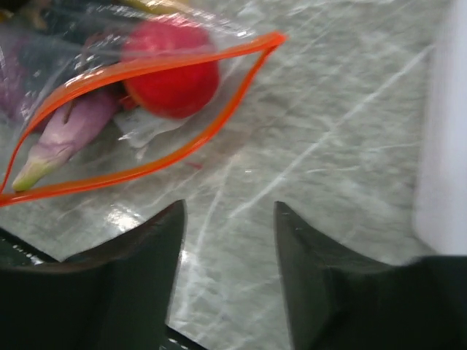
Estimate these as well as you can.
**If air were blown at the purple eggplant at column 67, row 134 from the photo's middle outward, which way would the purple eggplant at column 67, row 134 be pushed, right or left?**
left

**Which side border of the image, right or left, has less space between it and the purple eggplant at column 67, row 134?**
left

